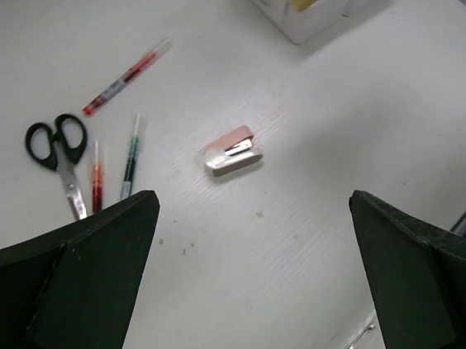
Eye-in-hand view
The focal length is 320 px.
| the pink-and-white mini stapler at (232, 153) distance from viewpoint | 35.6 cm |
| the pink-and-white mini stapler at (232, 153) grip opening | 5.6 cm |
